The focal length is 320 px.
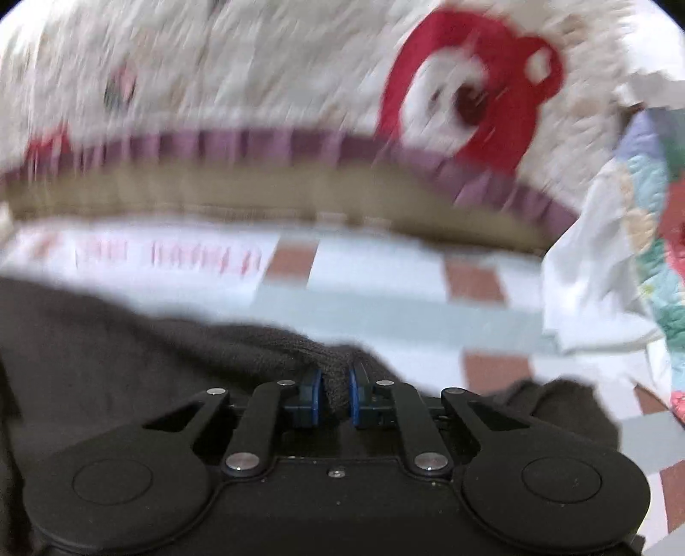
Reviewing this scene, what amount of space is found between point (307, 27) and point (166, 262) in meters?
0.296

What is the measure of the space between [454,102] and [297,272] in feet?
0.740

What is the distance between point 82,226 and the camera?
1.242 ft

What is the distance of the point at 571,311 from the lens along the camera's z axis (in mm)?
277

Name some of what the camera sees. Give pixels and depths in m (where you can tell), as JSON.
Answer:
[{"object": "sweater", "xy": [274, 342], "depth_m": 0.159}, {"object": "patchwork quilt", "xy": [659, 240]}]

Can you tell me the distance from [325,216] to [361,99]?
15.3cm

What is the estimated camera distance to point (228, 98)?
11.63 inches

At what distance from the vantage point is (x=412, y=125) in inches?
10.39

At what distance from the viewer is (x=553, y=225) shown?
0.330 meters

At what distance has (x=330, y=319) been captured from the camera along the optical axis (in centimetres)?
26.7

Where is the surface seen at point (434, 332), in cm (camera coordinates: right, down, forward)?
(8.1, 2.9, 26.1)

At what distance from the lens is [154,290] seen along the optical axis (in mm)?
280

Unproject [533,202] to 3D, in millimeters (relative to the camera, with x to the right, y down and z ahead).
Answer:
(236, -116, 325)

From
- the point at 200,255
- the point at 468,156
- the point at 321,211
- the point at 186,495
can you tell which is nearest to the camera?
the point at 186,495

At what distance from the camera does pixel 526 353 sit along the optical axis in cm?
24.5

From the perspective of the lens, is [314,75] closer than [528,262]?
Yes

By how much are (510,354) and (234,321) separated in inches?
9.38
